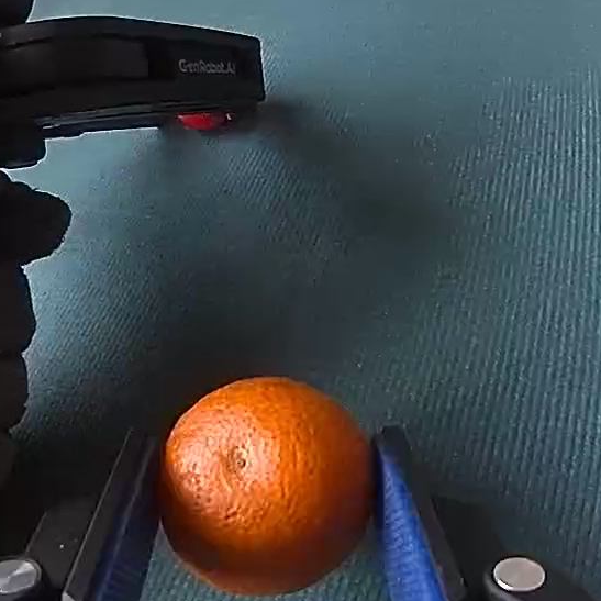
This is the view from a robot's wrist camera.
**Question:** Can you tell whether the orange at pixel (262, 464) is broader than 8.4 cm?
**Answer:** nope

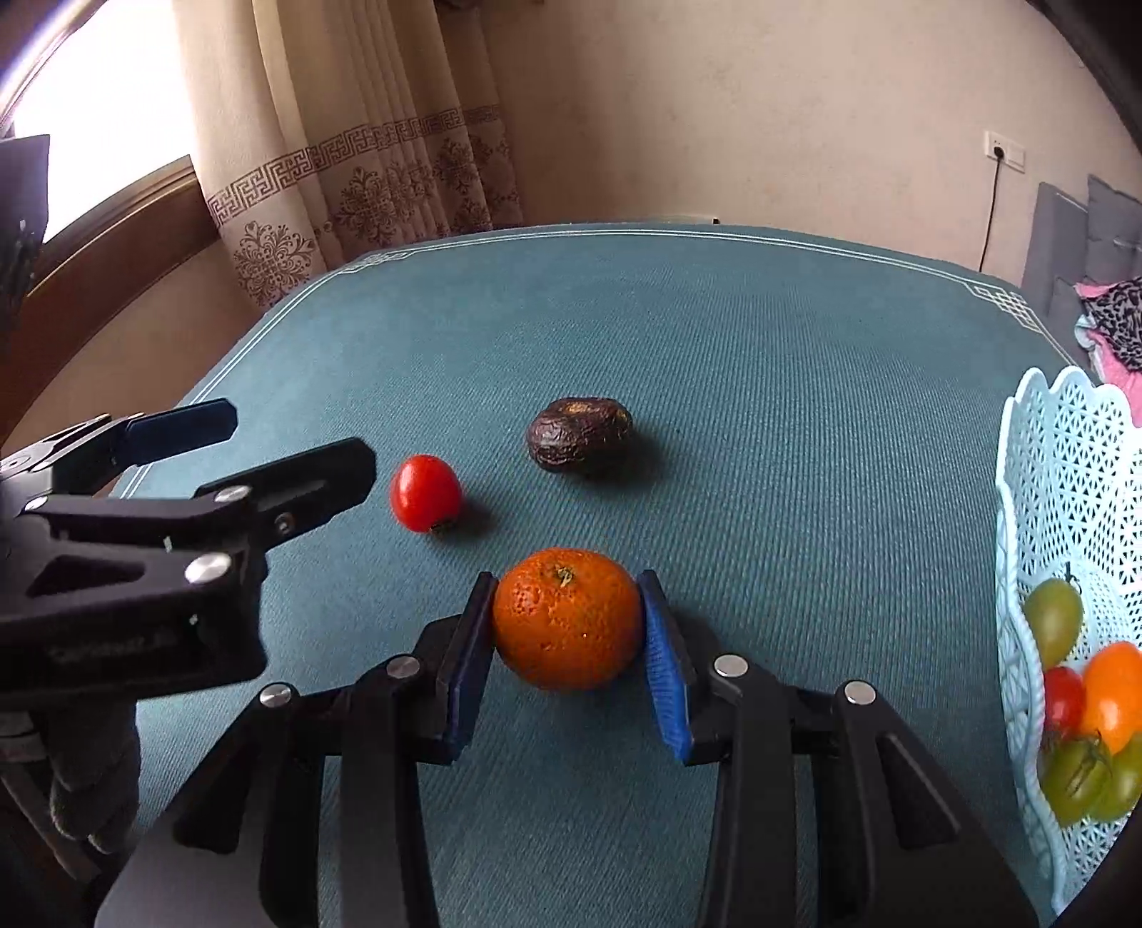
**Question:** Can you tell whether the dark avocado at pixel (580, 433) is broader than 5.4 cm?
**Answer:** nope

